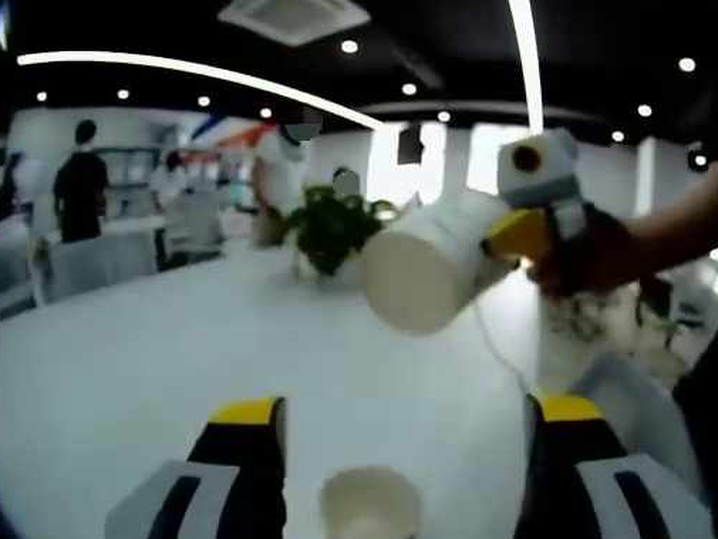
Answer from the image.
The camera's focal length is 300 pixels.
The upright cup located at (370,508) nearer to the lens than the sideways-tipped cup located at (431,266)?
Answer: no
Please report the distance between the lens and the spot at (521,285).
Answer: 104.9 cm
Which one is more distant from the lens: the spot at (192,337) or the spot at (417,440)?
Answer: the spot at (192,337)
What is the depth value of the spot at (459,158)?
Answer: 505.7 cm
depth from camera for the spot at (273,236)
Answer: 157.0 cm
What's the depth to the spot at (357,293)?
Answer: 89.8 cm
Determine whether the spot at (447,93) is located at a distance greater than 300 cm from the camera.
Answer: yes
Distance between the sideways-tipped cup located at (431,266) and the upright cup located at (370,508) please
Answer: 17.0 cm
